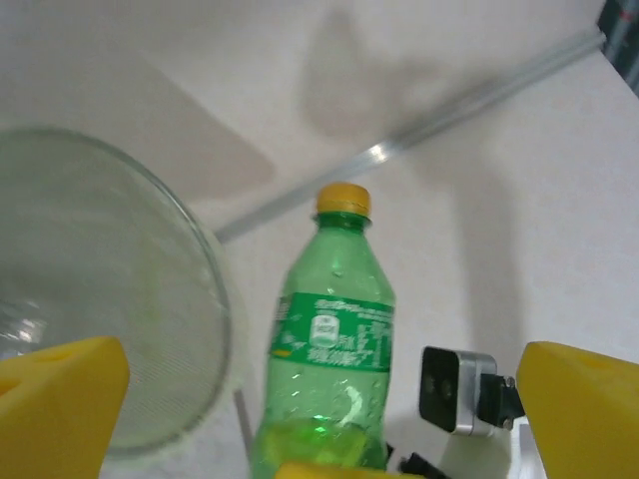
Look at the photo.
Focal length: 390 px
- Determine whether the gripper, moving straight ahead, would miss the yellow cap seen at [337, 197] by more than 3 cm. Is it so?
(a) No
(b) Yes
- a
- How should the yellow cap seen at [337, 197] be displaced, using the camera's left/right, up/down and forward/back directions, so that it sits where the bottle seen at [329, 356] is?
(a) left 0.5 cm, down 7.6 cm and back 3.6 cm
(b) left 0.5 cm, up 7.6 cm and back 3.6 cm
- a
